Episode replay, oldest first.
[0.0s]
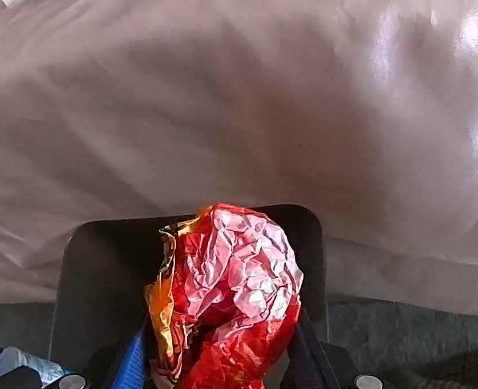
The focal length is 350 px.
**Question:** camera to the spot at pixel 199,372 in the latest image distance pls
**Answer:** 9.6 cm

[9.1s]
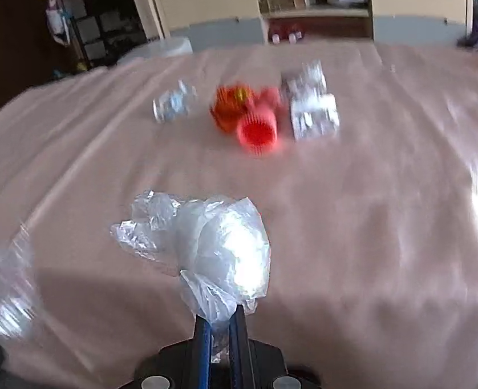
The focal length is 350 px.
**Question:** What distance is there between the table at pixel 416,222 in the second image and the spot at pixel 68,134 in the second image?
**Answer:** 43.2 cm

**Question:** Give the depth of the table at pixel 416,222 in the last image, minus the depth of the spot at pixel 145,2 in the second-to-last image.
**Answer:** 10.4 cm

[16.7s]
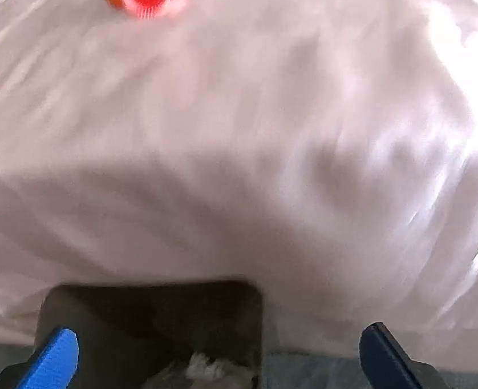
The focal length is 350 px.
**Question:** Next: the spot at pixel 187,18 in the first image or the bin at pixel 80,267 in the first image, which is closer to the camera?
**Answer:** the spot at pixel 187,18 in the first image

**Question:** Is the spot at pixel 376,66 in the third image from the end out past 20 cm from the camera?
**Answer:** no

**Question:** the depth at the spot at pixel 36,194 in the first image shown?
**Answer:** 20.6 cm

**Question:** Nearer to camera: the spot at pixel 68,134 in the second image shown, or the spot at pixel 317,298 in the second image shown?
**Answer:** the spot at pixel 317,298 in the second image shown

